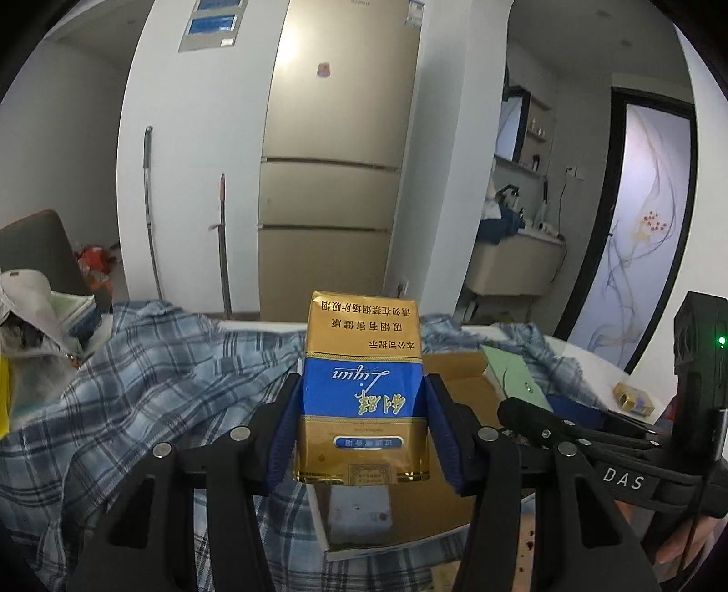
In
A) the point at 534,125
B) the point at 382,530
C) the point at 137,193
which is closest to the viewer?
the point at 382,530

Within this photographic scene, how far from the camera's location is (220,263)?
1110 mm

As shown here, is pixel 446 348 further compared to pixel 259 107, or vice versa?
pixel 259 107

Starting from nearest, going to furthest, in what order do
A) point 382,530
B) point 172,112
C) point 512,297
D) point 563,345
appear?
point 382,530
point 563,345
point 172,112
point 512,297

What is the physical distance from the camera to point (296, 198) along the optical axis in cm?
92.1

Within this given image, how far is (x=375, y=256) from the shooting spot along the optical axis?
1.116m

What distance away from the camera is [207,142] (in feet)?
3.521

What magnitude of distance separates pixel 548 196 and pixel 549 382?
207.1 centimetres

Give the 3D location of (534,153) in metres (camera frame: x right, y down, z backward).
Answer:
(1.271, -1.143, -1.565)

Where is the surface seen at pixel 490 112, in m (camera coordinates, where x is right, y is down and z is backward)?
(0.592, -0.914, -0.978)

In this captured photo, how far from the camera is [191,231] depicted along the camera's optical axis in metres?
1.273

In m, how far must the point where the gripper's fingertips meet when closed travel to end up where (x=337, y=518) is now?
0.102

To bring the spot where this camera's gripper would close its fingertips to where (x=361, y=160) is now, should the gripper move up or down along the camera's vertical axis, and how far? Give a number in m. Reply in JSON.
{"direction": "up", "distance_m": 0.563}

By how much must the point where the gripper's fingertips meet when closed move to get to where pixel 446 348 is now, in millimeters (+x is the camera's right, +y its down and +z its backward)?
(112, 21, -238)

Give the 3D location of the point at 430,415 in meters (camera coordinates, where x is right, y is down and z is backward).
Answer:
(0.026, 0.042, -0.102)

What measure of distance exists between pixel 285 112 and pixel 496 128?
0.955 m

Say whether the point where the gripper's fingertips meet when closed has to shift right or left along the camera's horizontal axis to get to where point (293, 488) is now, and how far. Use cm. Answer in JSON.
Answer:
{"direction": "left", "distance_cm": 5.5}

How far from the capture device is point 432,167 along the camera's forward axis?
1.224 m

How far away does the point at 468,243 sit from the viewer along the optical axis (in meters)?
1.303

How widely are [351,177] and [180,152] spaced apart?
96.4cm

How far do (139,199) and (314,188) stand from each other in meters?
1.076

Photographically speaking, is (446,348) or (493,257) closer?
(446,348)

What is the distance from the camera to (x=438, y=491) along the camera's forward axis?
0.609 feet

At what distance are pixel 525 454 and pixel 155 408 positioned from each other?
27.7 centimetres

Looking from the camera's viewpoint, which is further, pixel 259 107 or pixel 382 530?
pixel 259 107

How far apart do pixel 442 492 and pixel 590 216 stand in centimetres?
208.6

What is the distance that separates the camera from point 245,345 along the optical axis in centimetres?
31.7
